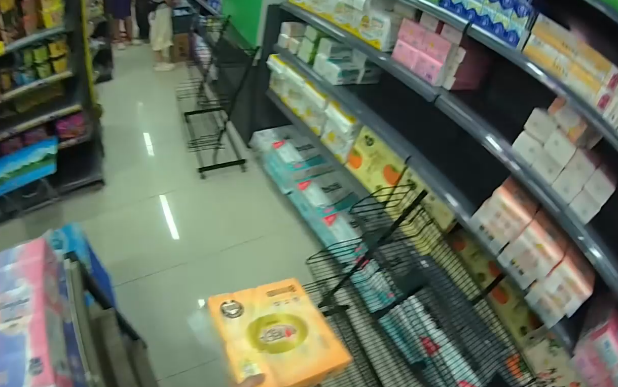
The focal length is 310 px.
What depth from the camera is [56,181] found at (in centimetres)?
177.1

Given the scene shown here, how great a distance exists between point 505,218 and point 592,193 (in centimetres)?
33.0

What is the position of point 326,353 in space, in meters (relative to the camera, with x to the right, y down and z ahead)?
(0.036, 0.346, 0.611)

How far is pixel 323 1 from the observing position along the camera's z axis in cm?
150.9

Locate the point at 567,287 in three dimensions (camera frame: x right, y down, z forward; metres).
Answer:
(0.818, 0.288, 0.699)

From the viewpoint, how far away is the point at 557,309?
72.3 centimetres

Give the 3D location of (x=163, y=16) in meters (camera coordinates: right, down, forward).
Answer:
(-2.060, -2.517, 3.537)

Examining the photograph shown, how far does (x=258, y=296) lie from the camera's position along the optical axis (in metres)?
0.711

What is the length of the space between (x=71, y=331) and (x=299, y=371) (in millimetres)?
542

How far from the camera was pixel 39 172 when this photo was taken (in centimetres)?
144.8

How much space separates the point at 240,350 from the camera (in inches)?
21.94

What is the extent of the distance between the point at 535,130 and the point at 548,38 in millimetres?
312

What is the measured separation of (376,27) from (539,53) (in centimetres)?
75.0

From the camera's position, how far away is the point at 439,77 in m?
1.078

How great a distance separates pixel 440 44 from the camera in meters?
1.015

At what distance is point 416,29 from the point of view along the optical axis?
3.473ft
